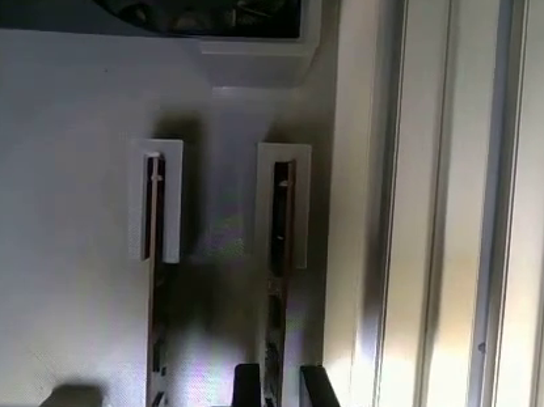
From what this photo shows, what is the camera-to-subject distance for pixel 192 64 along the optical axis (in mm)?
166

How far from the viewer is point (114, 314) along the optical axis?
0.546ft

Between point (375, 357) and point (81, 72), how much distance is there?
13.5cm

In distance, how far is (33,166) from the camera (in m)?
0.164

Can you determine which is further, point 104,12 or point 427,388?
point 427,388

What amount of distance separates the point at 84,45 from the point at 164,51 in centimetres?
2.6

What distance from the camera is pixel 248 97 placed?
16.7 centimetres

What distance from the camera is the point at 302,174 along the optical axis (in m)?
0.165

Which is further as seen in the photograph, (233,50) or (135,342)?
(135,342)

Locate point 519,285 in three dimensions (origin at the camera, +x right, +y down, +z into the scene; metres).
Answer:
(0.083, 0.028, 0.177)

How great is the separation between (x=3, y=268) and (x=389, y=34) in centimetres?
14.8

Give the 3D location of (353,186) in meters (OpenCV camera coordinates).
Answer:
(0.026, -0.005, 0.172)

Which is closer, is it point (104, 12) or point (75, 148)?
point (104, 12)

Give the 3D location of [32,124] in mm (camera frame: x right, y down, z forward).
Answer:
(-78, -25, 164)

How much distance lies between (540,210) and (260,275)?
0.096m

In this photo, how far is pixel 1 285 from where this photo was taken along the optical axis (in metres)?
0.165

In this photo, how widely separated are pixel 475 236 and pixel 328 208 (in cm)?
5.0

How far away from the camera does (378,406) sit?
175 mm

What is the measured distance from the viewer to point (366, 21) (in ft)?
0.562

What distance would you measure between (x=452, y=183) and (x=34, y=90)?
0.458 ft

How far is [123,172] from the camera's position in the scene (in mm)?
165
